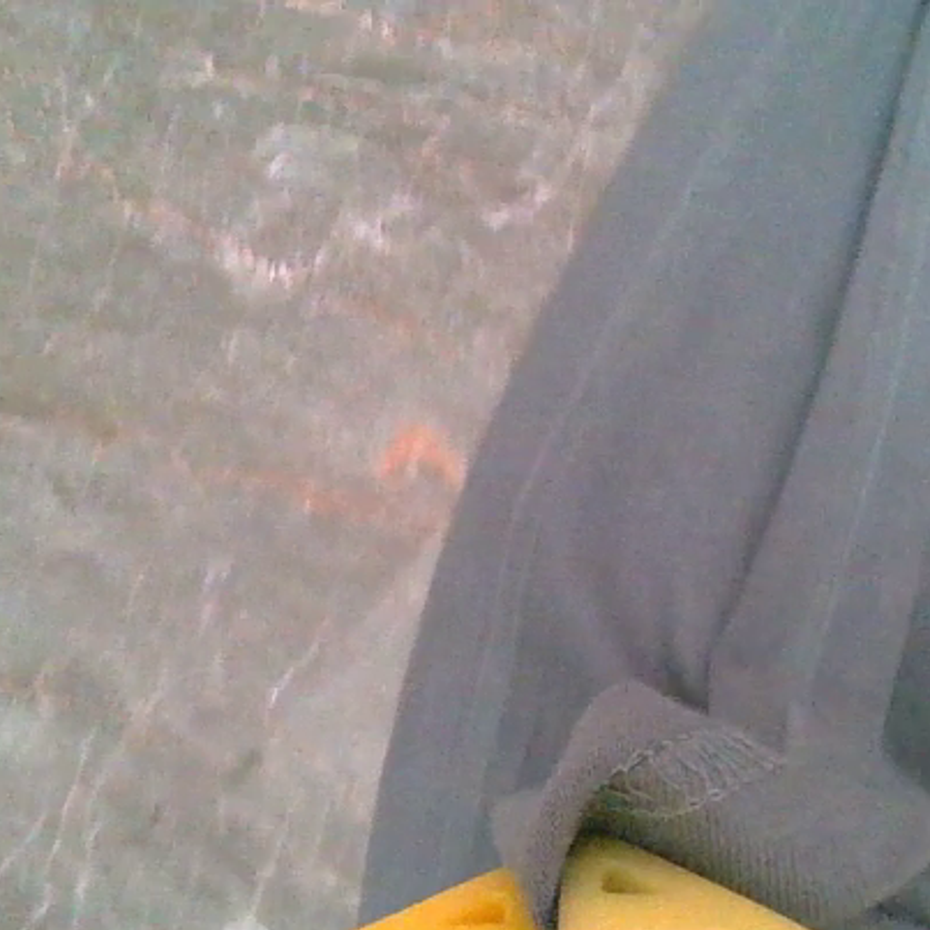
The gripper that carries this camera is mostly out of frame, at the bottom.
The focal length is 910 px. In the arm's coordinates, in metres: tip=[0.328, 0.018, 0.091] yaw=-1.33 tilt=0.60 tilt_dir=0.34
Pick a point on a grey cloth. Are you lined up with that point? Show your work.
Grey cloth: pixel (861, 587)
Where the gripper would land if lowered straight down: (587, 799)
Gap right in the image ~ 0.052 m
Gap up in the image ~ 0.039 m
Image right, in the arm's axes = (cos(yaw), sin(yaw)) = (cos(-1.33), sin(-1.33)) = (0.238, -0.971)
Image up, in the arm's axes = (-sin(yaw), cos(yaw)) = (0.971, 0.238)
Move = gap right * image right + gap up * image up = 0.052 * (0.238, -0.971) + 0.039 * (0.971, 0.238) = (0.050, -0.041) m
Goal = tip + move = (0.328, 0.018) + (0.050, -0.041) = (0.378, -0.023) m
Distance to move = sqrt(0.050**2 + (-0.041)**2) = 0.065 m
Lined up (within 0.02 m)? 0.065 >= 0.02, so no
